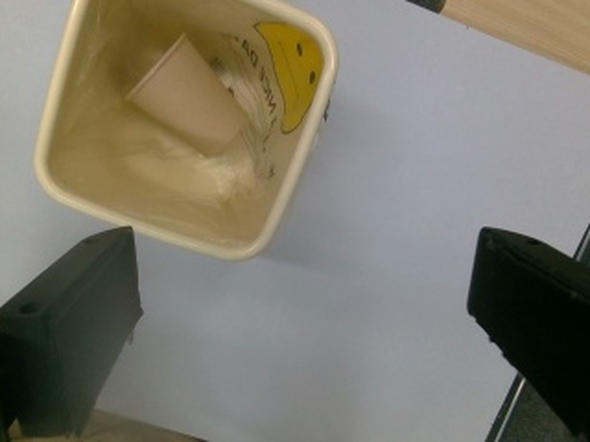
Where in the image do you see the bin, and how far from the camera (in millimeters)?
(48, 139), 233 millimeters

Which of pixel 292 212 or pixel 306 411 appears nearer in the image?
pixel 292 212

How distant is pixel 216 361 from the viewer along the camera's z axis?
0.430 meters

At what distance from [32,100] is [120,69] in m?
0.125

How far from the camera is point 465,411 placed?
46.9cm

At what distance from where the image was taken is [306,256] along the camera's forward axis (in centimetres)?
41.7

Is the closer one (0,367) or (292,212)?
(0,367)

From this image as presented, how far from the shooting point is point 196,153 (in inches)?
14.54

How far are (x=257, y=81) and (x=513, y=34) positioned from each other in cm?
25.3

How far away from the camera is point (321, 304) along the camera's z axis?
0.429 m

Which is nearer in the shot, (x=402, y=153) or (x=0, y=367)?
(x=0, y=367)

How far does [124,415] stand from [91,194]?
29.9 cm

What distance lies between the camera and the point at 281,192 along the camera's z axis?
252 millimetres

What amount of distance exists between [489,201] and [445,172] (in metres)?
0.058

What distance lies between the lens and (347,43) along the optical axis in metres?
0.380

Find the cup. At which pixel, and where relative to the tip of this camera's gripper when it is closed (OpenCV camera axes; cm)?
(185, 91), offset (-8.5, -10.8, 18.9)

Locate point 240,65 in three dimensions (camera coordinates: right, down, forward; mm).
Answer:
(-48, -136, 347)

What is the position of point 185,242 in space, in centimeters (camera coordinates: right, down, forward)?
(-7.1, 1.4, 25.5)

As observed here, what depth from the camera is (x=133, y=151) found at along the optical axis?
0.352 metres
